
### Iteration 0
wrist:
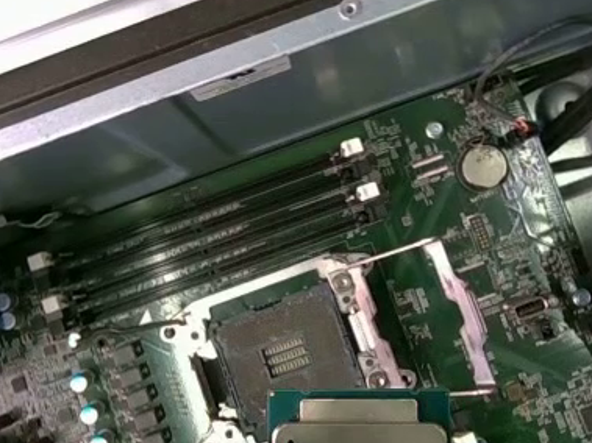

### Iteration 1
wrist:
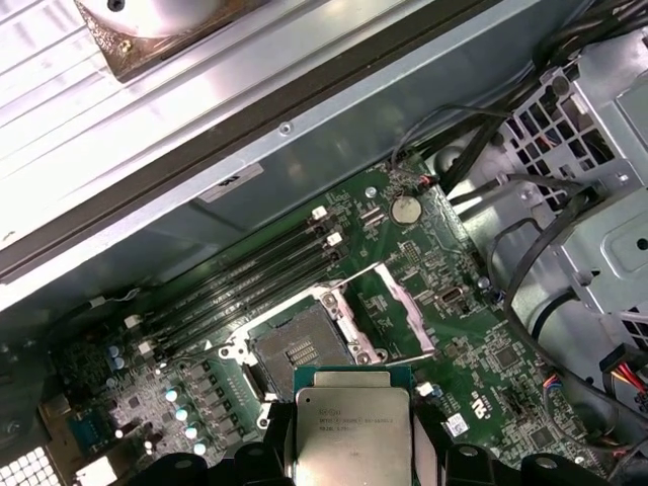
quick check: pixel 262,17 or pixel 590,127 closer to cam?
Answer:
Pixel 590,127
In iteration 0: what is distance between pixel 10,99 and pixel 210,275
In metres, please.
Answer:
0.16 meters
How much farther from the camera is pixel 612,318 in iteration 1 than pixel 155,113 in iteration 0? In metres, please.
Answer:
0.11 meters
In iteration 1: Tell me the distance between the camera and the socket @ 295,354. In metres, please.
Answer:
0.28 meters
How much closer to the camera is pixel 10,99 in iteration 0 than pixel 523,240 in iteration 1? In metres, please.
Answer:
0.15 meters
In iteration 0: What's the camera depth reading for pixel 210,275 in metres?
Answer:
0.29 meters
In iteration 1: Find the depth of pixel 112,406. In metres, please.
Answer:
0.28 meters
